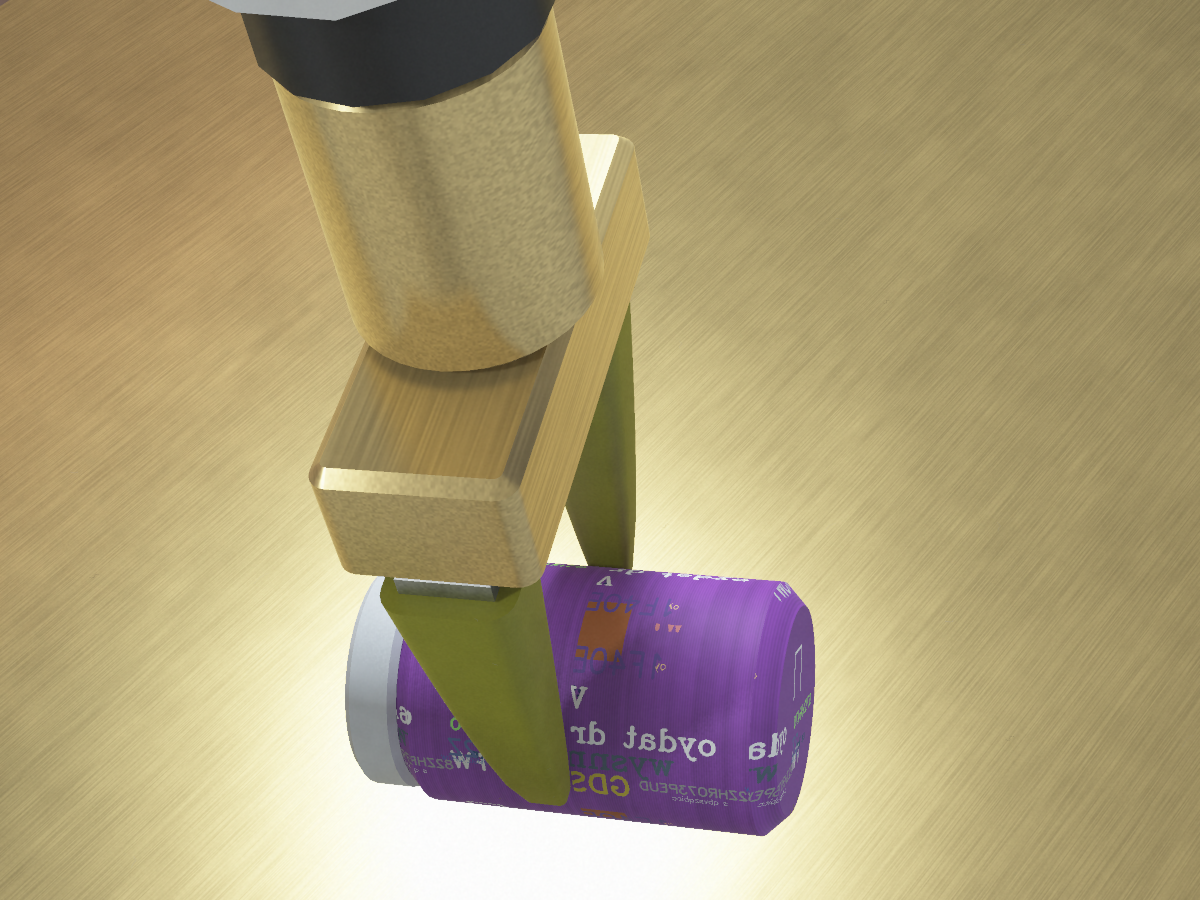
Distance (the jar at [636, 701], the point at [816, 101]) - 0.48 m
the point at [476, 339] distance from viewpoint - 0.44 m
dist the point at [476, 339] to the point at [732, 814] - 0.17 m
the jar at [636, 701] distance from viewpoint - 0.54 m
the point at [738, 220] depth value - 0.90 m
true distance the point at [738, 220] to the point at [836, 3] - 0.16 m
